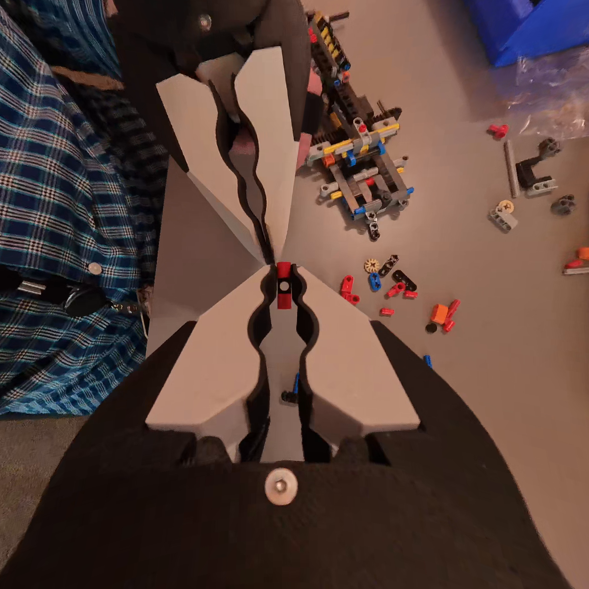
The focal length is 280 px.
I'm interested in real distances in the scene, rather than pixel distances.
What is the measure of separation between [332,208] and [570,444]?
0.269m

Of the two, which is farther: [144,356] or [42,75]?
[144,356]

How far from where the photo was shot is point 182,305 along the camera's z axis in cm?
24.0

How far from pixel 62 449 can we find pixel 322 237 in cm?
120.0

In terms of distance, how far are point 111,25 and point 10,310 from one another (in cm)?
19.0

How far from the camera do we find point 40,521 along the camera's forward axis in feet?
0.153

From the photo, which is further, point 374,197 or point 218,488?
point 374,197

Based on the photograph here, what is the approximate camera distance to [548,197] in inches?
10.24

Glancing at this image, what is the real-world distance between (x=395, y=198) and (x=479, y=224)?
0.274 feet

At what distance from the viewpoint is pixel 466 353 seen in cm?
23.7

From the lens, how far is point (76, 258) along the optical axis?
220 mm

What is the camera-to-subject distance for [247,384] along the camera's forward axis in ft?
0.236

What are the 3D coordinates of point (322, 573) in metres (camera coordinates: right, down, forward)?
(0.004, 0.040, 0.040)

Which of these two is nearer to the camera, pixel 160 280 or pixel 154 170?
pixel 160 280

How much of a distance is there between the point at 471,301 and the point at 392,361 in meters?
0.205

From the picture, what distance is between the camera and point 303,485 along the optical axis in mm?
50

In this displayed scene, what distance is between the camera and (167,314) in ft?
0.783

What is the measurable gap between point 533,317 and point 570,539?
0.166 meters

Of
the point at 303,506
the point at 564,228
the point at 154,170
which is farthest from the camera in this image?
the point at 154,170

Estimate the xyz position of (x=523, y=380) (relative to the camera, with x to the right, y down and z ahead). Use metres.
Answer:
(0.187, 0.070, 0.234)

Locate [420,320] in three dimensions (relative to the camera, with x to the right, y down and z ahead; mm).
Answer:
(107, 22, 241)

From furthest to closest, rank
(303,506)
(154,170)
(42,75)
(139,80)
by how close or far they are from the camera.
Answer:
(154,170)
(42,75)
(139,80)
(303,506)

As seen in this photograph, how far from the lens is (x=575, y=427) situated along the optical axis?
0.750ft
